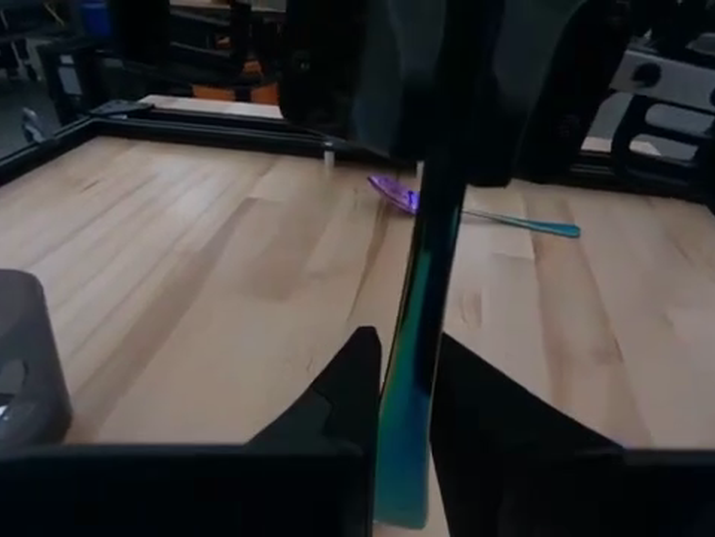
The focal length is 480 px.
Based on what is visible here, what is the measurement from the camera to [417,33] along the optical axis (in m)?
0.066

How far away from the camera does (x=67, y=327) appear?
1.062 feet

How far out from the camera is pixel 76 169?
20.95 inches

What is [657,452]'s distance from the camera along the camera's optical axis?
36 millimetres

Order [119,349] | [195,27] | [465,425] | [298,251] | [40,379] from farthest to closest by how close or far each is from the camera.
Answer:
[298,251]
[119,349]
[40,379]
[195,27]
[465,425]

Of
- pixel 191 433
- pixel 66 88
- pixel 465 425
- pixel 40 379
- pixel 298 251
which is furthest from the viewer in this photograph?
pixel 66 88

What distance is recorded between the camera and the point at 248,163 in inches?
22.07

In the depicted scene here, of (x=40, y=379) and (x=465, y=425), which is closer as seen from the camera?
(x=465, y=425)

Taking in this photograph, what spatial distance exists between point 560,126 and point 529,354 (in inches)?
9.12

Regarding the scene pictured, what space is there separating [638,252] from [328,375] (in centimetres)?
43.4

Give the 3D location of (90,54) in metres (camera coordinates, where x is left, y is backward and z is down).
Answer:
(1.359, -2.459, -1.086)

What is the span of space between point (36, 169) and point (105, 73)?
7.813 ft

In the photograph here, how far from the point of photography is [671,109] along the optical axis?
133mm

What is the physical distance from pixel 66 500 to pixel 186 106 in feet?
2.343

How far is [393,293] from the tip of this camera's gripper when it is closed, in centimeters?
25.7

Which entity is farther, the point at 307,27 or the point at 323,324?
the point at 323,324

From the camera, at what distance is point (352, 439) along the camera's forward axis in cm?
6.0

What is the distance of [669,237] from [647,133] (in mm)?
386

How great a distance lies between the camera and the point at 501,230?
1.484ft

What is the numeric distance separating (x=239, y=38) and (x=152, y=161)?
18.37 inches

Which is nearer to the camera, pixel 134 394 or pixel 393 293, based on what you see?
pixel 134 394

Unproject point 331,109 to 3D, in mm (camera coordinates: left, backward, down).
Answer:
(6, -115, -38)

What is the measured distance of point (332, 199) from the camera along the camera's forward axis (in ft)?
1.613

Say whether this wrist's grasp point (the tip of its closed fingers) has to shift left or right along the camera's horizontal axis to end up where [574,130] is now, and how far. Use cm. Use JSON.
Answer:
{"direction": "right", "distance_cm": 4.0}

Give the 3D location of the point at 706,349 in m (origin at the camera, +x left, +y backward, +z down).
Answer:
(-0.242, -0.327, 0.056)

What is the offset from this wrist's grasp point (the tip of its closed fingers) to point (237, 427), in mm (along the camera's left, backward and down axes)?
(77, -154, 67)

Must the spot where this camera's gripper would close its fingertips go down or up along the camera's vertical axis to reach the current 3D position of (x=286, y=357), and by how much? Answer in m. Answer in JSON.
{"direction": "down", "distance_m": 0.036}
